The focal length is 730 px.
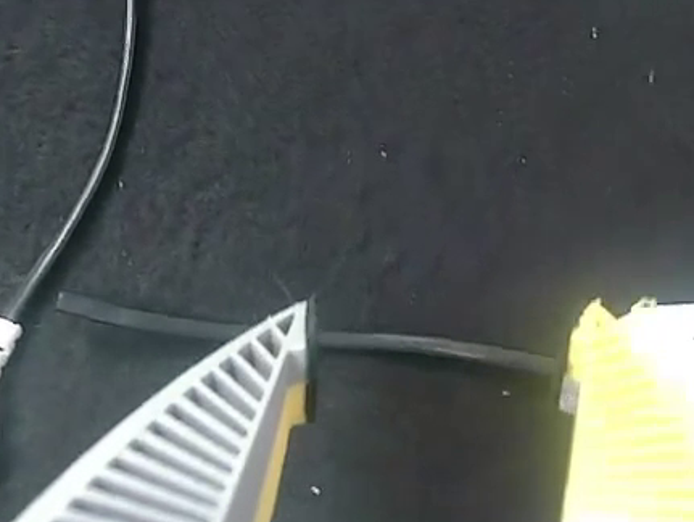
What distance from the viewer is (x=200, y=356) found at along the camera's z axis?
0.187 m

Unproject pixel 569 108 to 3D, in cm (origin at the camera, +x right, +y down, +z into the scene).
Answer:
(6.9, -4.7, 22.2)

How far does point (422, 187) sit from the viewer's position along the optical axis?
209 mm

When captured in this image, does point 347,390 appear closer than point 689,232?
Yes

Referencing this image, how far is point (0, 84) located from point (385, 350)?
0.437 ft

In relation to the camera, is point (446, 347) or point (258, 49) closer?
point (446, 347)

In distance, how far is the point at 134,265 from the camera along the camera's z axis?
7.68 inches

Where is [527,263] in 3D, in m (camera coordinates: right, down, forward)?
(0.050, 0.001, 0.202)

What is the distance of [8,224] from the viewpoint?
0.197 metres

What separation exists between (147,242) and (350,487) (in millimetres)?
82

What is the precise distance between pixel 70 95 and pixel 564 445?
0.166 meters

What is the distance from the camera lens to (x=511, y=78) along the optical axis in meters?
0.225

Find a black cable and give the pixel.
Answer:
[414,347]

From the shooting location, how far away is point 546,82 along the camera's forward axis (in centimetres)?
22.5

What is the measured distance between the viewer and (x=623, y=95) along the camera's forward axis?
22.6 cm

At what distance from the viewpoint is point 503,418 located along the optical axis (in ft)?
0.612

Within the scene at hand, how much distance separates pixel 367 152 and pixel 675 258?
0.305 ft

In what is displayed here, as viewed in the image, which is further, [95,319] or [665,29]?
[665,29]
